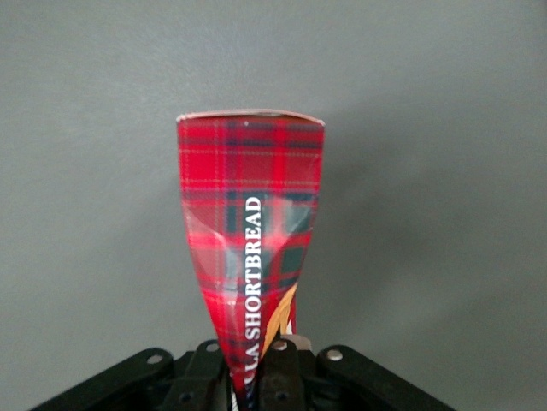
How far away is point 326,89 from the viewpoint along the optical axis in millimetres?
233

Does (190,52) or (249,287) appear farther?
(190,52)

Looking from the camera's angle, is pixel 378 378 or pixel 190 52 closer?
pixel 378 378

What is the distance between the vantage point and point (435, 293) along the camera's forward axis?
0.273 m

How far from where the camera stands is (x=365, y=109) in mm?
237

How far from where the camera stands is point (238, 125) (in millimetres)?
93

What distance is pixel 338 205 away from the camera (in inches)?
9.94

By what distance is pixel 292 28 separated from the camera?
0.223 metres

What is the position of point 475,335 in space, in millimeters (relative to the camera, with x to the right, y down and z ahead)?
(172, 108, 284)

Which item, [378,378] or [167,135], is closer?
[378,378]

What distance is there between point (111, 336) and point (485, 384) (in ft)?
1.078

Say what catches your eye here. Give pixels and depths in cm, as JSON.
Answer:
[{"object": "slim dark-red cardboard cookie box", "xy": [250, 256], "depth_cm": 9.9}]

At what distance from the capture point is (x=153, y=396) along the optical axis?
10.5 centimetres

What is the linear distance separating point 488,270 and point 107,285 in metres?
0.307

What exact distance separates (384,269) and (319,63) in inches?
6.43

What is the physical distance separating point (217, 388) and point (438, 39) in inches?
9.87

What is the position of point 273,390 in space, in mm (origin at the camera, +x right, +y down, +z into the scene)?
(-1, 47, 86)

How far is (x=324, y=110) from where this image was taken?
23.6cm
